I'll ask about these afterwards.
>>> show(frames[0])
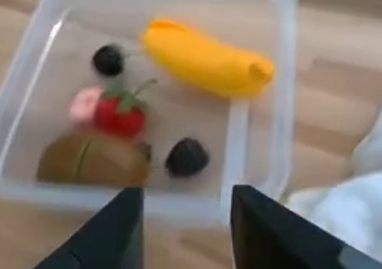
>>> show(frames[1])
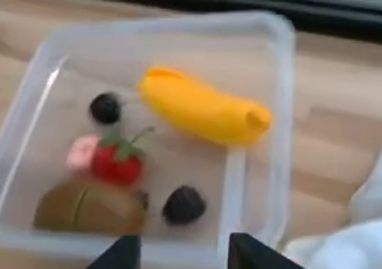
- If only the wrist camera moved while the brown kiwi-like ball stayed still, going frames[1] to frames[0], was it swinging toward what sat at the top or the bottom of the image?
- The bottom.
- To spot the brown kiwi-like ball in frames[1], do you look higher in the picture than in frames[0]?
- No.
